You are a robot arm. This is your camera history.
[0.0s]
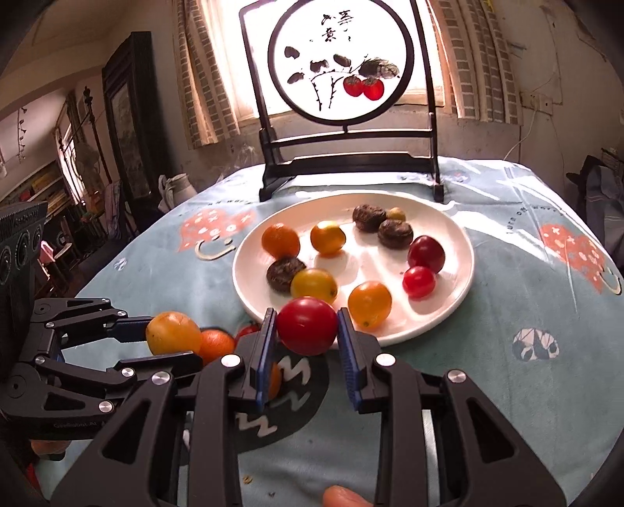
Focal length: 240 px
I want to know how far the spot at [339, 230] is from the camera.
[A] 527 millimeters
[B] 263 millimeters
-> B
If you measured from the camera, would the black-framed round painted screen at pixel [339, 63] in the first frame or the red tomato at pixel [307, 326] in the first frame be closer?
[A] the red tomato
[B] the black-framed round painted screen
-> A
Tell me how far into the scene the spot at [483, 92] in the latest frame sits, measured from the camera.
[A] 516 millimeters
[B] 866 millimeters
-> A
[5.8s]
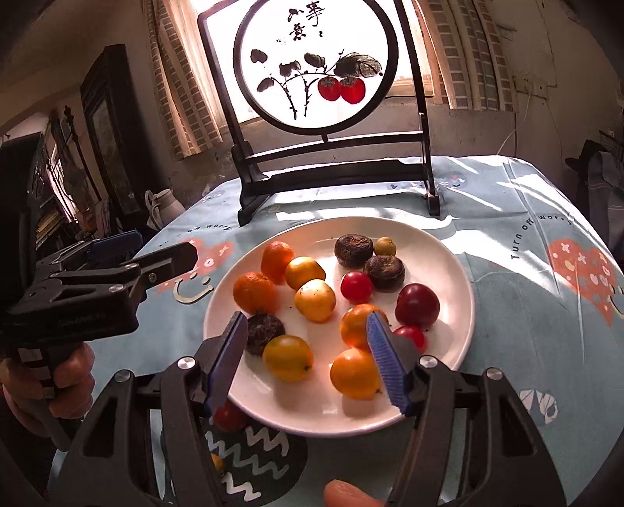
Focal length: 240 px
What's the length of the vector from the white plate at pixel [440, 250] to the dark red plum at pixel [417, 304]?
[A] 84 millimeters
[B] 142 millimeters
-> A
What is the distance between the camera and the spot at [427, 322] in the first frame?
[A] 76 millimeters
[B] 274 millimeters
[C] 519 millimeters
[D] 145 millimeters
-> D
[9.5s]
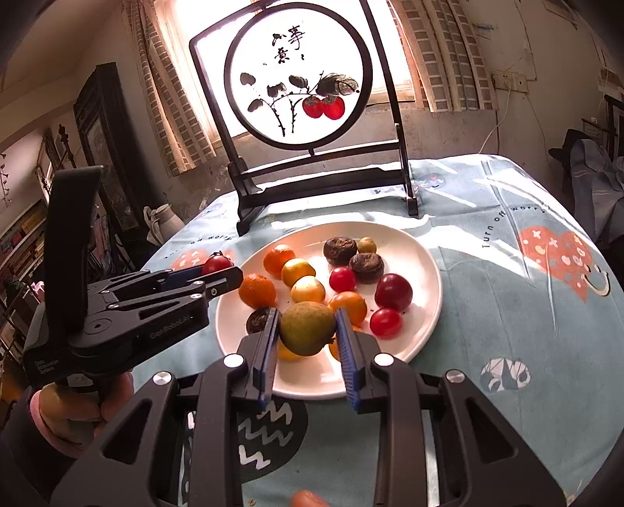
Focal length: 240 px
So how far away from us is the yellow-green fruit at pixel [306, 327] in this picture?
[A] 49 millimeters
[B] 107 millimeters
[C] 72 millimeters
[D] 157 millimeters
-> B
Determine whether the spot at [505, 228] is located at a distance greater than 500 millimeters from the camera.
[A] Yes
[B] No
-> B
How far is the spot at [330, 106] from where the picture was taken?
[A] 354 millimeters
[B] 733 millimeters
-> A
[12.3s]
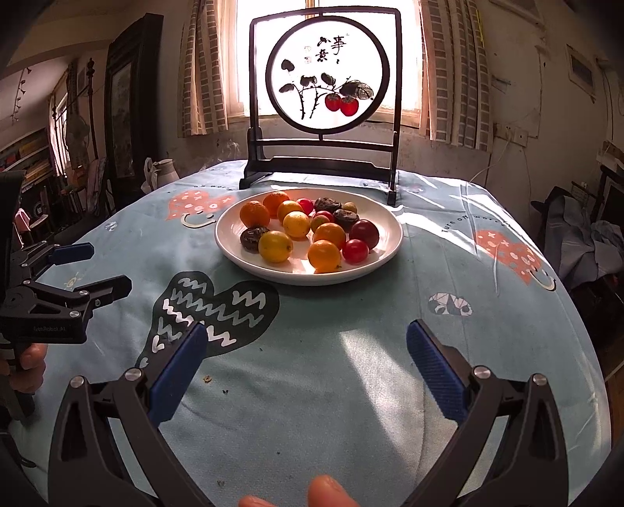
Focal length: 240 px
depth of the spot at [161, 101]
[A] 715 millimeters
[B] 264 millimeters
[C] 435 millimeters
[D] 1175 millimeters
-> D
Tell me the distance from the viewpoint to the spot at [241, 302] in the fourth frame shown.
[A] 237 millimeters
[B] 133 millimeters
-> A
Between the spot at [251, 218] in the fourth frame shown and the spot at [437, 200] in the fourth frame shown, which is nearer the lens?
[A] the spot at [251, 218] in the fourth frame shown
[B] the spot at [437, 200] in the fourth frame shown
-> A
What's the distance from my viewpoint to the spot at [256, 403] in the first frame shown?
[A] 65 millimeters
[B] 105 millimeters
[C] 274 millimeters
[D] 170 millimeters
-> A
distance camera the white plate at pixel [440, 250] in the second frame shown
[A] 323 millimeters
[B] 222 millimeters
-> B
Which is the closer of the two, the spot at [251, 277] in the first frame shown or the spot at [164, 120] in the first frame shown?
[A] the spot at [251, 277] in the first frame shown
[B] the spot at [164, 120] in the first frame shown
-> A
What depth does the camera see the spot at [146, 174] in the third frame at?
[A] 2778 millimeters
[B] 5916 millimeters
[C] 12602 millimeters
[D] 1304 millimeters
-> D
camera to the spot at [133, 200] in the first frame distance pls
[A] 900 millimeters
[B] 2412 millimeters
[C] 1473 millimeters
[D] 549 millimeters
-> C
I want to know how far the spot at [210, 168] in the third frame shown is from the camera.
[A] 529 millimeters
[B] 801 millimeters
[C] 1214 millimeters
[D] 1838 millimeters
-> C
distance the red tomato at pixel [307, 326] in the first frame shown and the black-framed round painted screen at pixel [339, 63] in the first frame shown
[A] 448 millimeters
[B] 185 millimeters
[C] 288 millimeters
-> A
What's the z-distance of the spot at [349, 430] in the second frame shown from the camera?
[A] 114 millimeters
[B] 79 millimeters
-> A
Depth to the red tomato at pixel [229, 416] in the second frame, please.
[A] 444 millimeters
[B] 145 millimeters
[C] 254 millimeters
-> B
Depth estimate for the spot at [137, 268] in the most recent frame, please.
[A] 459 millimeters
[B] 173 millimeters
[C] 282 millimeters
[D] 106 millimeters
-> C
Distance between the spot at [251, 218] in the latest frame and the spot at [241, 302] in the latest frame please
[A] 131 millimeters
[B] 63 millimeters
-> A
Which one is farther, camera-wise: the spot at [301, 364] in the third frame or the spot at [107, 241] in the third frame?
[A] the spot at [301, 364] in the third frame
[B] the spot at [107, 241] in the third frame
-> B
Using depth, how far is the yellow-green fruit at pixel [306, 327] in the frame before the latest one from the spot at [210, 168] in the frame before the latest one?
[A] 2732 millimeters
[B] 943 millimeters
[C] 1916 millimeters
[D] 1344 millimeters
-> D
